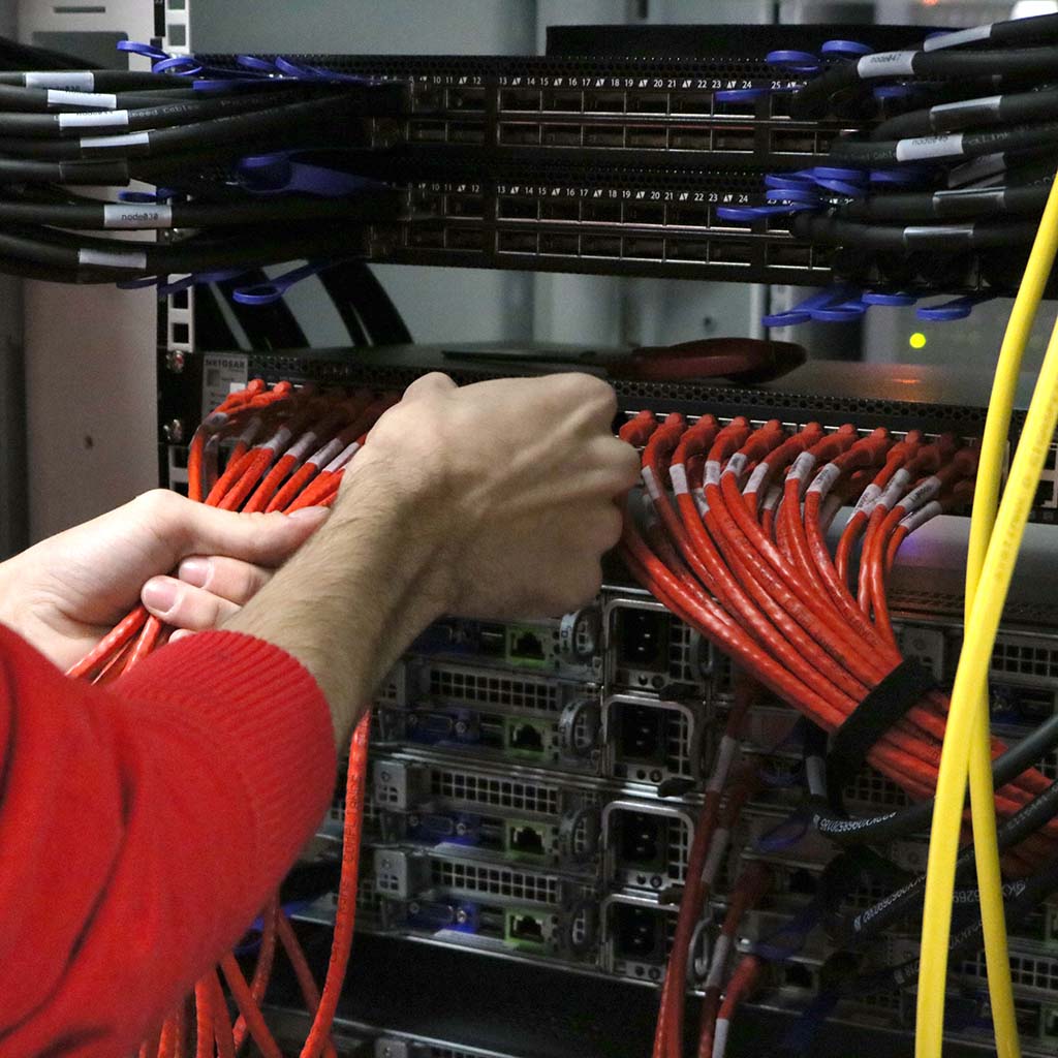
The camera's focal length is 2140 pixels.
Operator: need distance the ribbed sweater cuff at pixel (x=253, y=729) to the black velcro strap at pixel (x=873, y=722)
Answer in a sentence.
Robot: The distance from the ribbed sweater cuff at pixel (x=253, y=729) to the black velcro strap at pixel (x=873, y=722) is 27.6 cm.
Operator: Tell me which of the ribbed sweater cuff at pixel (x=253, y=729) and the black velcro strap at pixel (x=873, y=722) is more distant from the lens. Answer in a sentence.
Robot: Of the ribbed sweater cuff at pixel (x=253, y=729) and the black velcro strap at pixel (x=873, y=722), the one with the larger depth is the black velcro strap.
